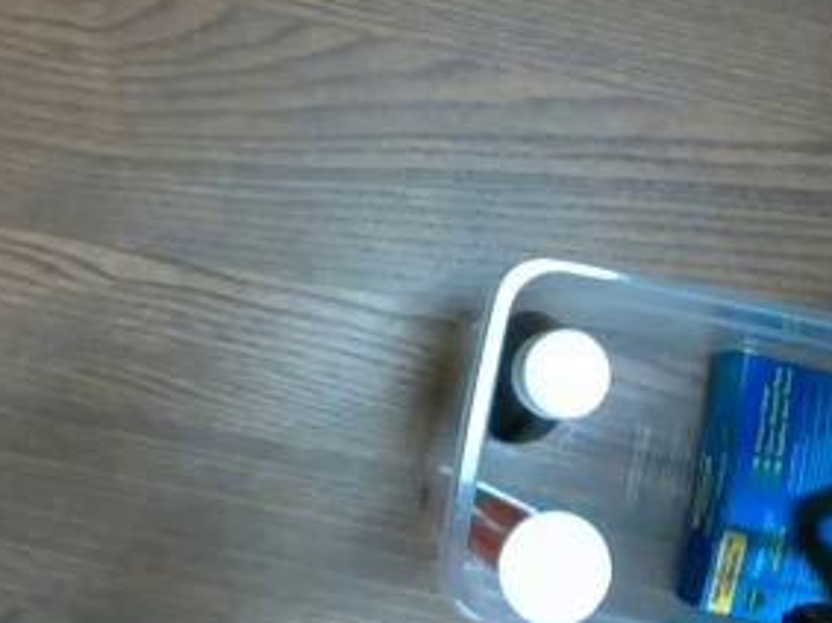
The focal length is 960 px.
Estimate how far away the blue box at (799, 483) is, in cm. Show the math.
True span ≈ 10.9 cm
Edge pixels: (772, 621), (822, 370)
Apparent span = √((822 - 772)² + (621 - 370)²) = 256 px
Depth = focal length · true span / apparent span = 960 · 10.9 / 256 = 40.9 cm
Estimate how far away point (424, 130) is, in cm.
44.4
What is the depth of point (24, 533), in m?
0.41
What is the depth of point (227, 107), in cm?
43.8
